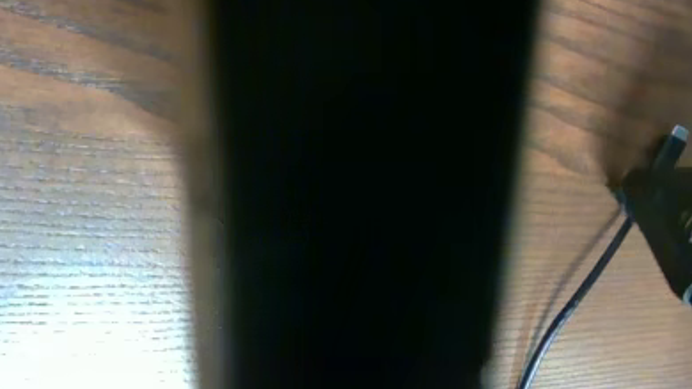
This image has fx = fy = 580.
Q: Say the depth of the point at (x=109, y=166).
A: 19.1 centimeters
Q: Between the point at (x=458, y=82) and the point at (x=369, y=272), how far is it?
A: 8.9 centimeters
Q: Which one's further back, the point at (x=369, y=272) or the point at (x=236, y=32)?
A: the point at (x=369, y=272)
Q: How far is the point at (x=4, y=272) from me, looking through this camera?
A: 18.4 centimeters
